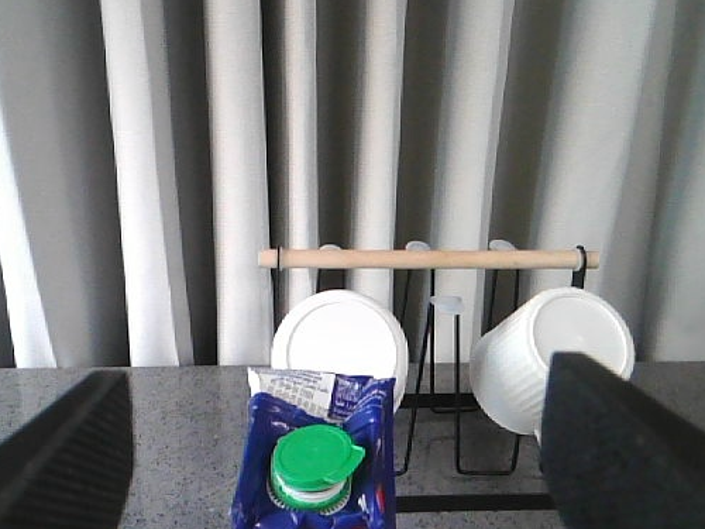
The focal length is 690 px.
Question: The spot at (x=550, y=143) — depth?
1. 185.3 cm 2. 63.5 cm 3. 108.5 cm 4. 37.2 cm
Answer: 2

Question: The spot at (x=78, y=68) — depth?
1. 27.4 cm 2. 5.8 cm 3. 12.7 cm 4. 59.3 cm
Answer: 4

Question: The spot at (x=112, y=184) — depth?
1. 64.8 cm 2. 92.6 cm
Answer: 1

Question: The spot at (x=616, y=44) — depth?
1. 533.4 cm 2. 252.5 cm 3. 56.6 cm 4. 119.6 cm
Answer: 3

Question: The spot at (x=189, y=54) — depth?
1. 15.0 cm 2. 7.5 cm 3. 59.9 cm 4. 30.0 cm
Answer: 3

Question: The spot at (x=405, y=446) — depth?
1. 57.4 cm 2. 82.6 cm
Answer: 1

